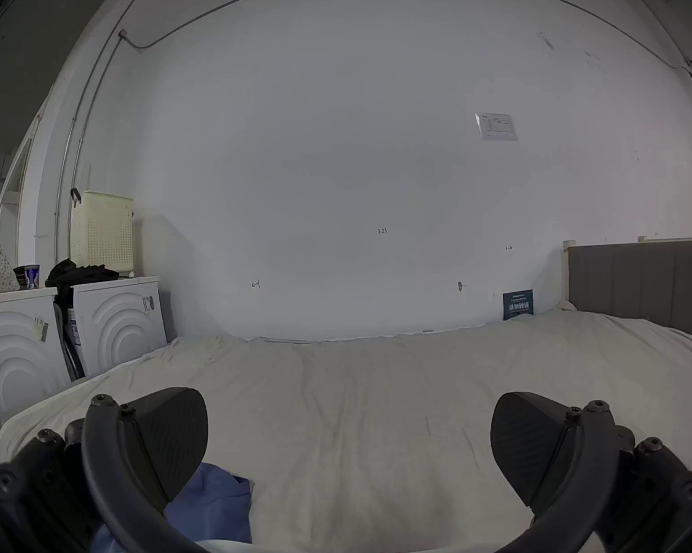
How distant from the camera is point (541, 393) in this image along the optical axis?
414 millimetres

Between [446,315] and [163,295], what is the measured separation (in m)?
1.622

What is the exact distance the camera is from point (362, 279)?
115.3 cm

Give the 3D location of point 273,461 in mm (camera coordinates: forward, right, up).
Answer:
(355, -126, -321)

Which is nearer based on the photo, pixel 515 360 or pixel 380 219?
pixel 515 360

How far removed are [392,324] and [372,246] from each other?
1.216ft

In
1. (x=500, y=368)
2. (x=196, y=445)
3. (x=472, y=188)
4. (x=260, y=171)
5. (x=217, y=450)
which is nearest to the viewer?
(x=196, y=445)

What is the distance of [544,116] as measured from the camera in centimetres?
95.4

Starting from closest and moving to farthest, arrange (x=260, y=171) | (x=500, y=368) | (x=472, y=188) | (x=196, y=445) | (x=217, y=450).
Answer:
(x=196, y=445) → (x=217, y=450) → (x=500, y=368) → (x=472, y=188) → (x=260, y=171)

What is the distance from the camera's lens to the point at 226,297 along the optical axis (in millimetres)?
1255

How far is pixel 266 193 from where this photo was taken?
3.886 feet

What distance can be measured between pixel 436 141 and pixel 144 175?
6.045ft

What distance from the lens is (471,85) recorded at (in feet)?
3.292

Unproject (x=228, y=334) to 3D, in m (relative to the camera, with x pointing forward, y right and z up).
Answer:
(1.268, -0.638, -0.319)

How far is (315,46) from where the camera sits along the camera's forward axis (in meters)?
1.078

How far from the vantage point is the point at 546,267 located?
102.9cm

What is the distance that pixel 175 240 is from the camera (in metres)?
1.285

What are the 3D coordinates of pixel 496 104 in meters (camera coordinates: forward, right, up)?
(0.996, 0.805, 0.918)

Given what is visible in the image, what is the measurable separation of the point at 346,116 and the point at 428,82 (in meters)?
0.495

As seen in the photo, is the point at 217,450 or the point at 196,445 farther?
the point at 217,450

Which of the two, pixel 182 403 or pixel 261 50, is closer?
pixel 182 403

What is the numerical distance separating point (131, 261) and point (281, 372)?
1.260m

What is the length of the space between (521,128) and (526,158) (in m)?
0.185
